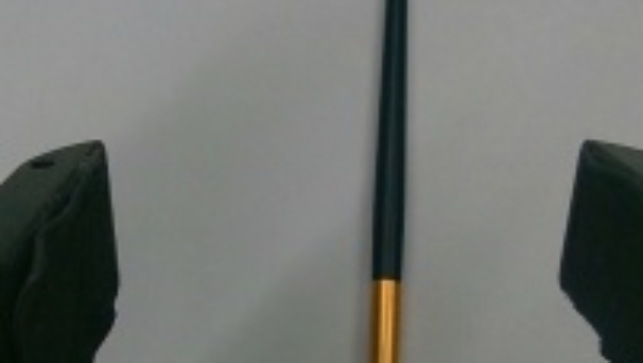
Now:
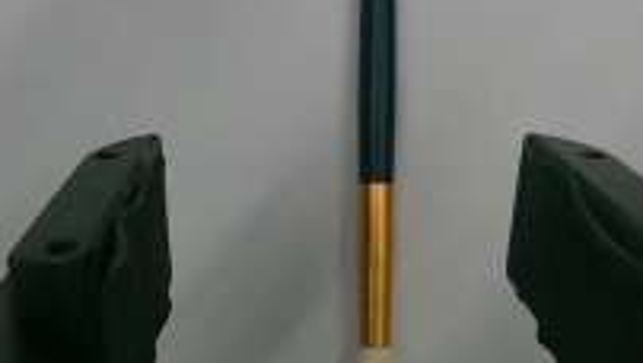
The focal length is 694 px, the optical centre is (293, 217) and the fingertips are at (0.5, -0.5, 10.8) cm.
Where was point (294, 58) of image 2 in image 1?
[317, 177]
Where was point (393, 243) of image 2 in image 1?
[400, 335]
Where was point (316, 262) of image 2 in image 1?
[329, 350]
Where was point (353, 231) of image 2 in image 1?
[363, 324]
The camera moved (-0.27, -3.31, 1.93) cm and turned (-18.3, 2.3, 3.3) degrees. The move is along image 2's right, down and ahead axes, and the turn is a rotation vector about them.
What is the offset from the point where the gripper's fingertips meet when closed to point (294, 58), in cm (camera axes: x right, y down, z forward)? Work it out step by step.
Match in image 1: (317, 177)
Lens distortion: small
With the camera's turn undone = (317, 177) rotated by (18.3, -2.3, -3.3) degrees = (280, -58)
Parallax in y = -58 - 58 = -116 px
Pixels from centre = -58 - 217 = -275 px
Depth = (focal length * move down - pixels from centre * move ahead) / parallax = (694 * (-3.31) - (-275) * 1.93) / (-116) = (-2297.14 - (-530.75)) / (-116) = -1766.39 / (-116) = 15.2 cm
Right of the camera = (x - centre x) * depth / focal length = (294 - 293) * 15.2 / 694 = 0.0 cm
Down from the camera = (y - centre y) * depth / focal length = (58 - 217) * 15.2 / 694 = -3.5 cm
Offset = (right, down, depth) - fingertips = (0.0, -3.5, 15.2) - (0.5, -0.5, 10.8) = (-0.5, -3.0, 4.4) cm
Between the fingers? no
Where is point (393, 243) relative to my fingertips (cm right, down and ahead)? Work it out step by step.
Match in image 1: (400, 335)
Lens distortion: small
With the camera's turn undone = (400, 335) rotated by (18.3, -2.3, -3.3) degrees = (371, 106)
Parallax in y = 106 - 243 = -137 px
Pixels from centre = 106 - 217 = -111 px
Depth = (focal length * move down - pixels from centre * move ahead) / parallax = (694 * (-3.31) - (-111) * 1.93) / (-137) = (-2297.14 - (-214.23)) / (-137) = -2082.91 / (-137) = 15.2 cm
Right of the camera = (x - centre x) * depth / focal length = (393 - 293) * 15.2 / 694 = 2.2 cm
Down from the camera = (y - centre y) * depth / focal length = (243 - 217) * 15.2 / 694 = 0.6 cm
Offset = (right, down, depth) - fingertips = (2.2, 0.6, 15.2) - (0.5, -0.5, 10.8) = (1.7, 1.1, 4.4) cm
Between the fingers? no
